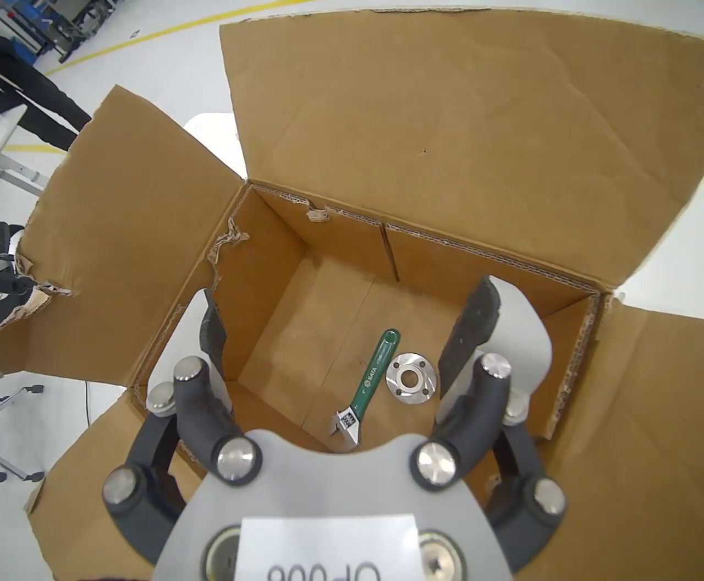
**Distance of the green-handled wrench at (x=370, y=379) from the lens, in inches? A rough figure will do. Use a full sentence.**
From where the picture was taken, the green-handled wrench at (x=370, y=379) is about 12 inches away.

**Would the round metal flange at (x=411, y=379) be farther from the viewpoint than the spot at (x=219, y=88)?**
No

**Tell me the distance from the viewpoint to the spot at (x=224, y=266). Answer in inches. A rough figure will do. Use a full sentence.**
Measured from the camera, the spot at (x=224, y=266) is 11 inches away.

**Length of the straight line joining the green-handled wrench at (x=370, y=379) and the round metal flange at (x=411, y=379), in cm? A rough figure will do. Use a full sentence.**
The straight-line distance between the green-handled wrench at (x=370, y=379) and the round metal flange at (x=411, y=379) is 5 centimetres.

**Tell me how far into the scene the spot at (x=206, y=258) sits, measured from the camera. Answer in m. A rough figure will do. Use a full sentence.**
Relative to the camera, the spot at (x=206, y=258) sits at a depth of 0.26 metres.

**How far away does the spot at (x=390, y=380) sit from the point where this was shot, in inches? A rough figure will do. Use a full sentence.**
In this image, the depth of the spot at (x=390, y=380) is roughly 12 inches.

